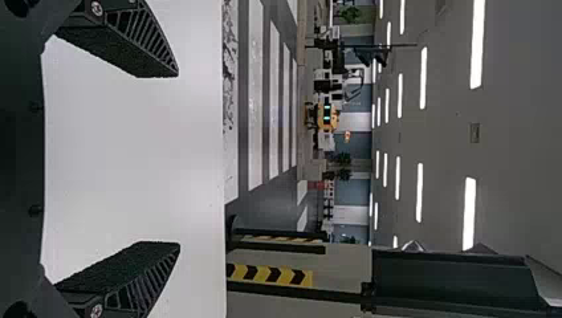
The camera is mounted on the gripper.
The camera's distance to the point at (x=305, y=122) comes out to 23.6 feet.
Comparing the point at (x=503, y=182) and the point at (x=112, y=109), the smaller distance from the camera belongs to the point at (x=112, y=109).
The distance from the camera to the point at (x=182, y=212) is 1.5 feet.
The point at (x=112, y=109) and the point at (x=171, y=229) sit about 0.7 feet from each other.
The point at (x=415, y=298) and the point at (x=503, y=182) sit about 7.9 feet from each other.
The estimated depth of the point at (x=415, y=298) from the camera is 4.4 feet.
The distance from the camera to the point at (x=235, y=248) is 7.6 feet.
